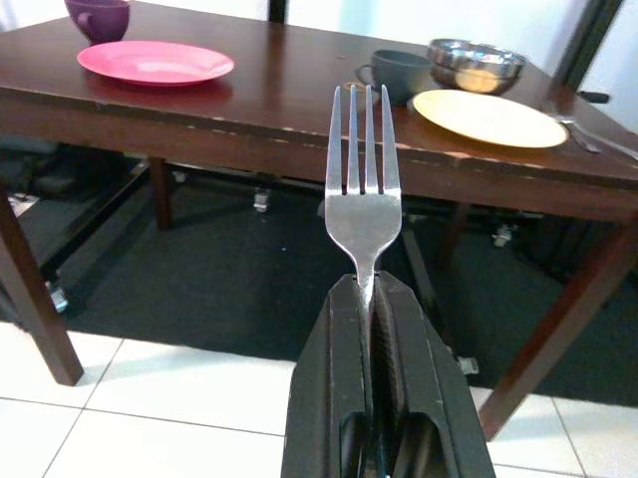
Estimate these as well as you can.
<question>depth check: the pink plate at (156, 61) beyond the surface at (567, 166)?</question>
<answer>Yep.</answer>
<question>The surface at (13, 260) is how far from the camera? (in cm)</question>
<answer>66.7</answer>
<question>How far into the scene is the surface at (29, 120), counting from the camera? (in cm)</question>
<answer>48.8</answer>
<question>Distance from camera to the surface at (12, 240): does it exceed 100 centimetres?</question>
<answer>Nope.</answer>
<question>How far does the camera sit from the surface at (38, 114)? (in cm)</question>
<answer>48.1</answer>
